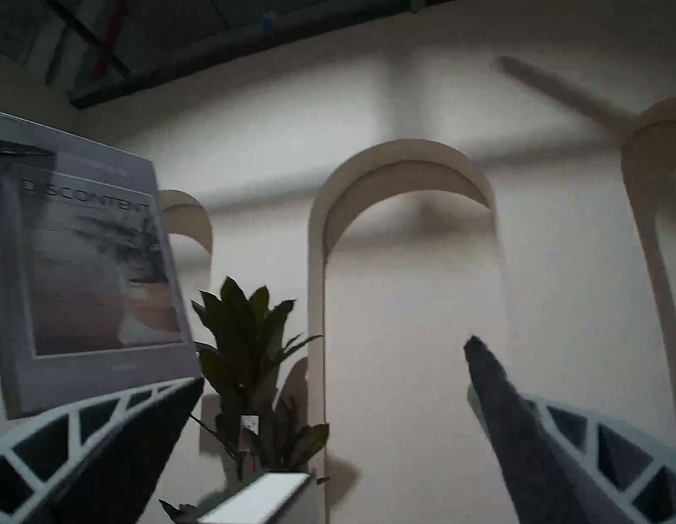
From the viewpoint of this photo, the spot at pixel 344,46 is 2.12 m away.
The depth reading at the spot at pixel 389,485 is 1.56 m.
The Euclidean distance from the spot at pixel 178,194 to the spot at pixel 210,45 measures 0.98 m.
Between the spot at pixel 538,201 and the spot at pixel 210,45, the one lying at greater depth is the spot at pixel 210,45.
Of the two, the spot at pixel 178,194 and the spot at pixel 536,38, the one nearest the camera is the spot at pixel 536,38.
